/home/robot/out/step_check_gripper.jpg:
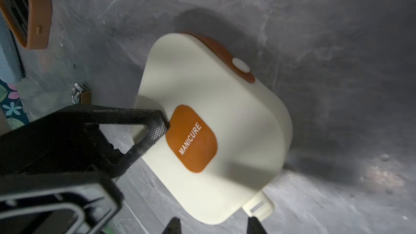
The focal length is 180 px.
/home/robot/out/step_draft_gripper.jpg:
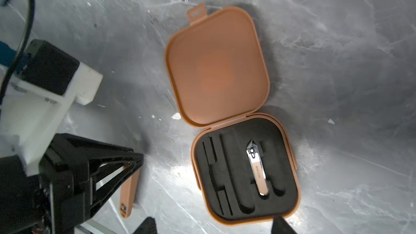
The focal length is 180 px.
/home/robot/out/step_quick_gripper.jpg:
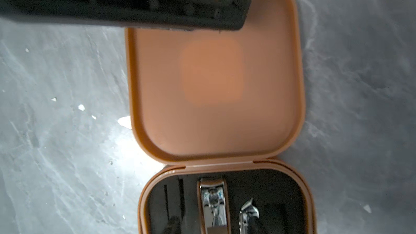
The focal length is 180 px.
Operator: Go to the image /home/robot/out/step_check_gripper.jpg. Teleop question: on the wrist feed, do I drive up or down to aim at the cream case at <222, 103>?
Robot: up
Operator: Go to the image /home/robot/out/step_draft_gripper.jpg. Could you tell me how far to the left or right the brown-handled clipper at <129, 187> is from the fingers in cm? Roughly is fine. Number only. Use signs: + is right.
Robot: -10
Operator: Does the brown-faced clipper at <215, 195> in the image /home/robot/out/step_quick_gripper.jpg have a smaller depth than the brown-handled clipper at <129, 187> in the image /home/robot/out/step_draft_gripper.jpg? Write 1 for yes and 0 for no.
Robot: 1
